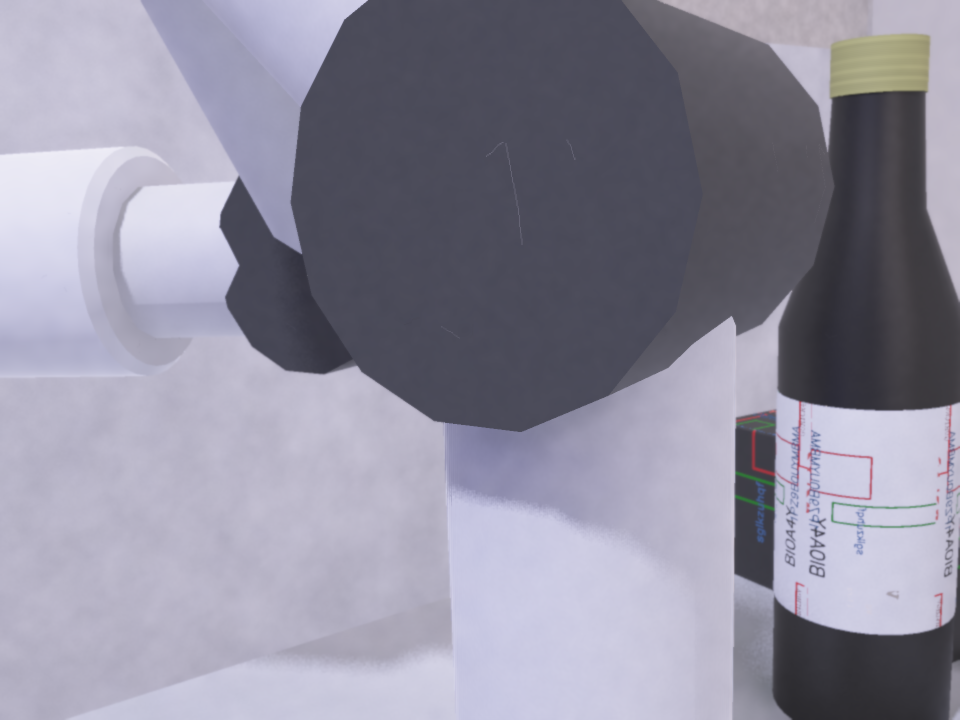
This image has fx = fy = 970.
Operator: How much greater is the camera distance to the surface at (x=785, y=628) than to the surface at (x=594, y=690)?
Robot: 20.2 cm
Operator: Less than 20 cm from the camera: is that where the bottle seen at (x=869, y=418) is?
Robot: No
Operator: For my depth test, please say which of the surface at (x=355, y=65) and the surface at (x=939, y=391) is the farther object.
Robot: The surface at (x=939, y=391)
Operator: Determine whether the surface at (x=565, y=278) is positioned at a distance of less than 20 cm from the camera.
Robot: Yes
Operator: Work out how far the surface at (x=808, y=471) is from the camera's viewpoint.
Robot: 32.3 cm
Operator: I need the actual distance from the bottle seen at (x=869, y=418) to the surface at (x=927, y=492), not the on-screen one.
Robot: 3.1 cm
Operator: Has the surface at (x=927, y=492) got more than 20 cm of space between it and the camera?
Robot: Yes
